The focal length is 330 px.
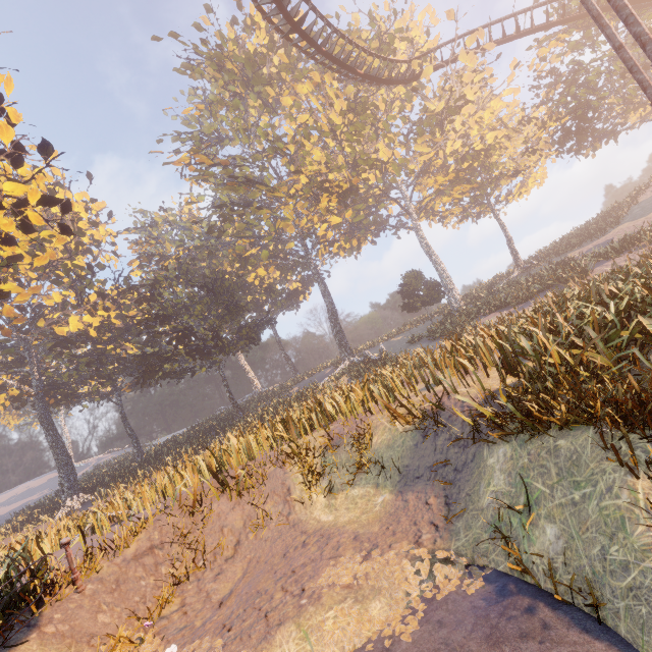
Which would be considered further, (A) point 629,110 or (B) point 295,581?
(A) point 629,110

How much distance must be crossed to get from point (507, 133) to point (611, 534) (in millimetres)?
41022

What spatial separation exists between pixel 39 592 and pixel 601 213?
170ft

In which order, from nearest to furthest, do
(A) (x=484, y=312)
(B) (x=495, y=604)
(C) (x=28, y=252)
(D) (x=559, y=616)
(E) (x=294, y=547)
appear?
(D) (x=559, y=616) → (B) (x=495, y=604) → (E) (x=294, y=547) → (A) (x=484, y=312) → (C) (x=28, y=252)

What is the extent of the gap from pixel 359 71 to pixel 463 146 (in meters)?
13.9

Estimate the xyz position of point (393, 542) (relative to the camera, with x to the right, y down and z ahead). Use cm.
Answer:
(114, 366, 551)

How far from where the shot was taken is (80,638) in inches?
217

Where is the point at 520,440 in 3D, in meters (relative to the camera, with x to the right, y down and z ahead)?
(3.03, 1.79, 5.09)

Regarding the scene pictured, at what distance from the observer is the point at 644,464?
11.3 ft

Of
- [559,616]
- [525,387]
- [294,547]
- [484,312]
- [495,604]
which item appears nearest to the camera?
[559,616]

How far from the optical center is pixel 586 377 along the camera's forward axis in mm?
5562

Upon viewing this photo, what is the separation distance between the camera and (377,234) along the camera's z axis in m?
45.0

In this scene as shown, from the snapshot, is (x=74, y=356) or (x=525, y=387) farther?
(x=74, y=356)

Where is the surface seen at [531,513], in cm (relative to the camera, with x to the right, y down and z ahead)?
(271, 248, 431)

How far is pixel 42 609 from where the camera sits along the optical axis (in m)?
5.64

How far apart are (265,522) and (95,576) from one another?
3.48 meters

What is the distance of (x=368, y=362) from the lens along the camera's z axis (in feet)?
94.6

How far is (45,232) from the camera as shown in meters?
20.8

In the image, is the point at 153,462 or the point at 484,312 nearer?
the point at 484,312

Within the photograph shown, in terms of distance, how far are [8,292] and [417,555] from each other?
71.9 ft

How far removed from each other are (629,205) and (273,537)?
44.6 metres

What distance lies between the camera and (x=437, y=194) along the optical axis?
121 feet

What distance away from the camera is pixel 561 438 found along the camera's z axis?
4344 millimetres
